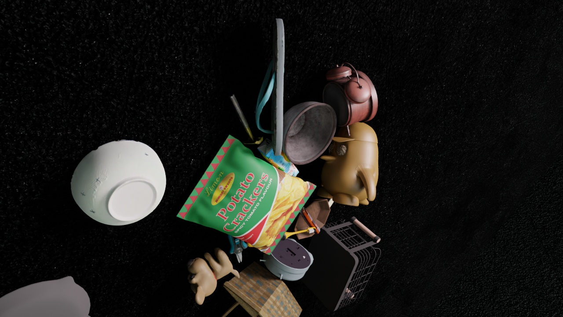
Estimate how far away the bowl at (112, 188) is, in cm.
67.7
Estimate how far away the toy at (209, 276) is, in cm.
91.2
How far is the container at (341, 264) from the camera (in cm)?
120.2
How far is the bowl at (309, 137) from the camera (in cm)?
88.1
